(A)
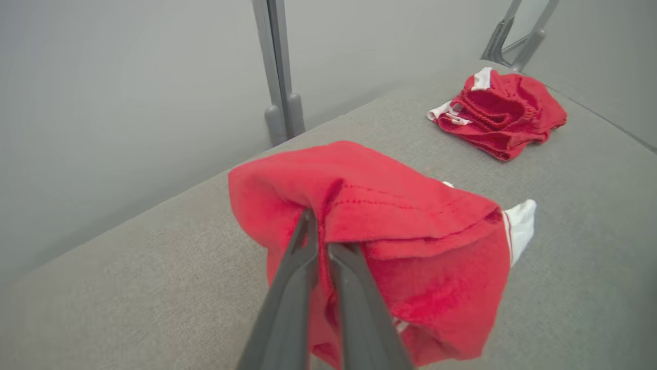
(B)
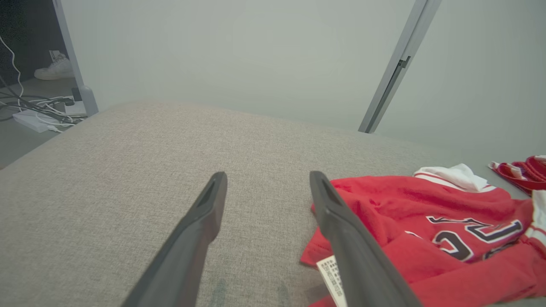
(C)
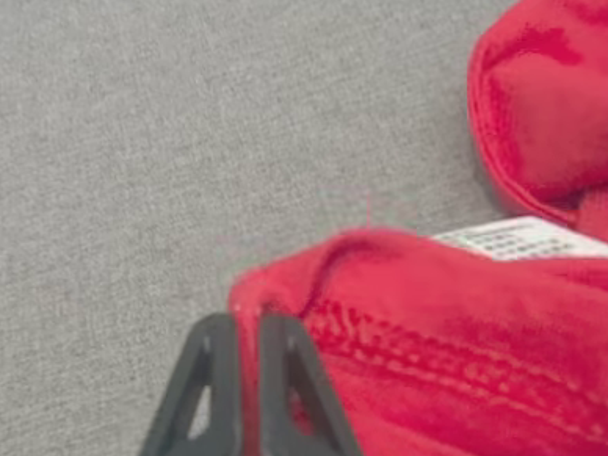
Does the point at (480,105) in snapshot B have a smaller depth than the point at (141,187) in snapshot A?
no

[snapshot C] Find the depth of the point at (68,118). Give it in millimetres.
around 262 mm

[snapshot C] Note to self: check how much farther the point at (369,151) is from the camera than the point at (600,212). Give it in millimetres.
around 39 mm

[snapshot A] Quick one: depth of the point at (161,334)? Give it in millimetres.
around 227 mm

